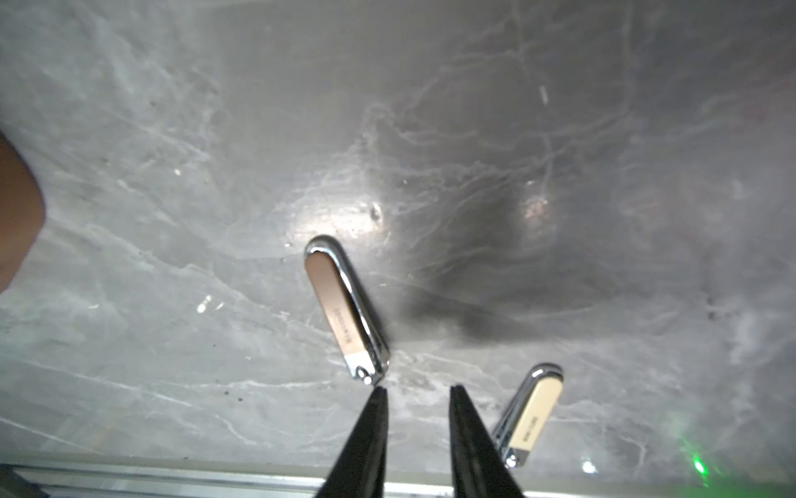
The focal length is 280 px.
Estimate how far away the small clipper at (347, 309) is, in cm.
10.7
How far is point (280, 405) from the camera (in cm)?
14.7
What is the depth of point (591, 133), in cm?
7.0
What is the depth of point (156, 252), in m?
0.105
